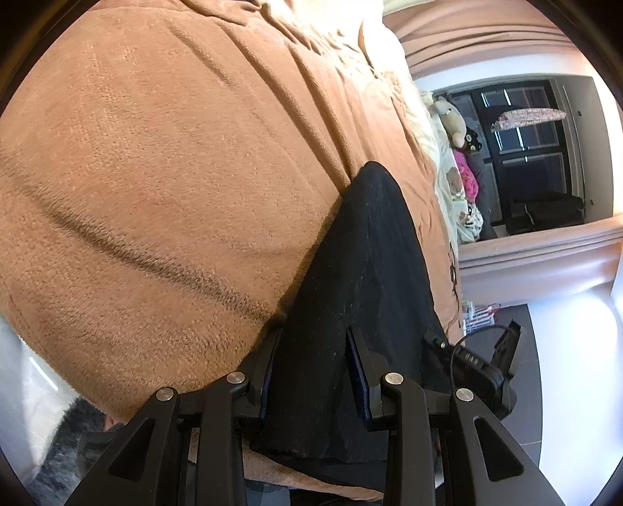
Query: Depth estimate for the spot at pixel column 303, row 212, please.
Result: about 15.7 cm
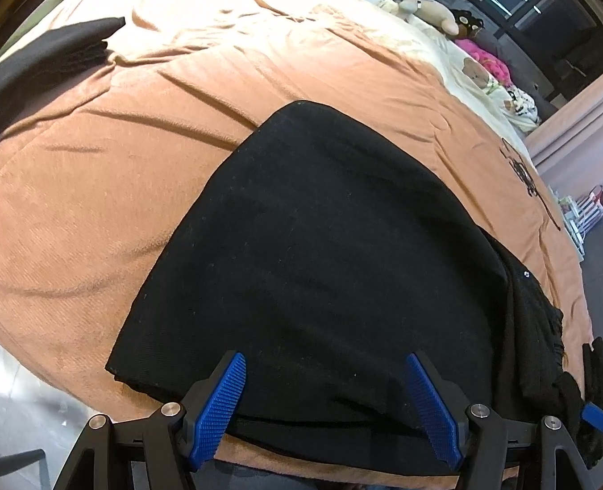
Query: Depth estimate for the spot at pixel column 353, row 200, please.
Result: about 19.8 cm
